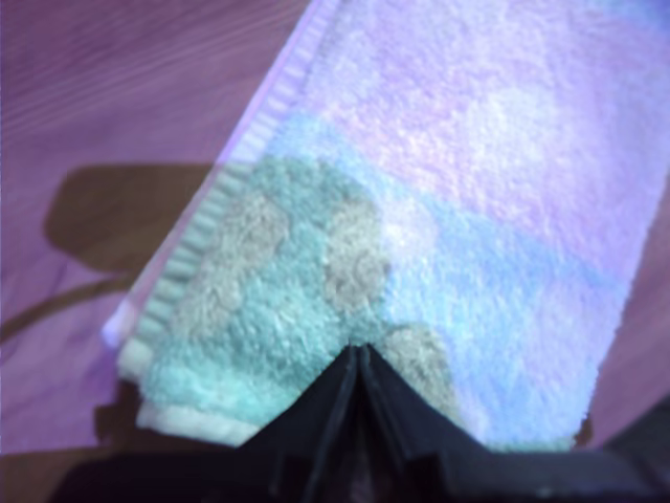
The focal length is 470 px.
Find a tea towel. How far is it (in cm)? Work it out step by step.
Location: (440, 189)
Edge pixels: (181, 218), (648, 227)
Span in pixels = √((648 − 181)² + (227 − 218)²) = 467 px
Actual span ≈ 14.2 cm
Depth = focal length × actual span / span in pixels = 470 × 14.2 / 467 = 14.3 cm
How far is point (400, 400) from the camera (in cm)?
9.7
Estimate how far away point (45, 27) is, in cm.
14.3
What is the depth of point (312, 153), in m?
0.135
